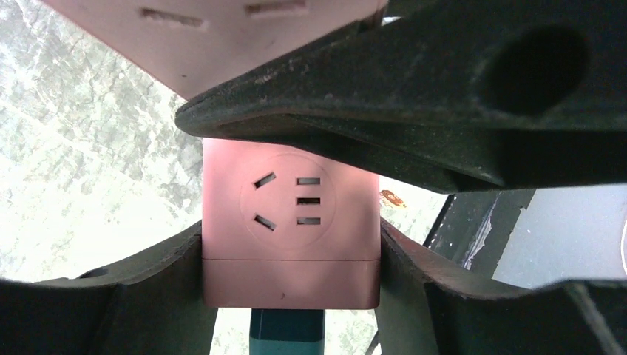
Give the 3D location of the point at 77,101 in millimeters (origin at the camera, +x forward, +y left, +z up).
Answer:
(259, 193, 64)

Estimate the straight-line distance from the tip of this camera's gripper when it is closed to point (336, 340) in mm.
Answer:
256

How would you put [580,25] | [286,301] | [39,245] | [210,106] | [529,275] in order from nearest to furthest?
[580,25], [210,106], [286,301], [39,245], [529,275]

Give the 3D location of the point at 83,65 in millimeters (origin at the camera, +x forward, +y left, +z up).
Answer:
(261, 189, 94)

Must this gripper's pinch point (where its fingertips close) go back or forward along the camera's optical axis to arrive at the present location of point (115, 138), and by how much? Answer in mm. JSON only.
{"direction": "forward", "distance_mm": 120}

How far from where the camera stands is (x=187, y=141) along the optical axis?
291mm

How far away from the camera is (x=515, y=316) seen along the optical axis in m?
0.045

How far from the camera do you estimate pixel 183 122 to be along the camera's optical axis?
7.8cm

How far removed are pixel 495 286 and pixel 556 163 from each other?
0.028 meters

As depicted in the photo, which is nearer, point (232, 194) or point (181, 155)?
point (232, 194)

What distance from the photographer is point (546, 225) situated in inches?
18.68

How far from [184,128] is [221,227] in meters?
0.039

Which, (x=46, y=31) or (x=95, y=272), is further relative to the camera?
(x=46, y=31)

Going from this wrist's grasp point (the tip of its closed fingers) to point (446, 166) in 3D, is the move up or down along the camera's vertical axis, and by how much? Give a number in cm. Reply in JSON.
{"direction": "up", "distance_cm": 2.0}

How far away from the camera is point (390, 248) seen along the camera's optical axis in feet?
0.336

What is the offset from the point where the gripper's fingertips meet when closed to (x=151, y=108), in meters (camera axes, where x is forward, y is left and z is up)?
(0.131, 0.136, 0.080)

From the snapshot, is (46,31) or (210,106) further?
(46,31)

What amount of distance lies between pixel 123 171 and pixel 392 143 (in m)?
0.273

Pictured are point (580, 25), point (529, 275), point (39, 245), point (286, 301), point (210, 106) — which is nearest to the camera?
point (580, 25)

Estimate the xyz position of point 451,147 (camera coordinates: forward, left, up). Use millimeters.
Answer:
(63, -28, 6)

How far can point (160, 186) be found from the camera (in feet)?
0.927

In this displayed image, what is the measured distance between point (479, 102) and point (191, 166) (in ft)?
0.952

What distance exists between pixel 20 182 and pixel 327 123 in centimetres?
29.7

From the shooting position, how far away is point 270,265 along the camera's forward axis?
0.105 metres

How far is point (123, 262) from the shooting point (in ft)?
0.279

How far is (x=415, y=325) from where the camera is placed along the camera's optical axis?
78 mm

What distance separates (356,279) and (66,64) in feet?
0.956
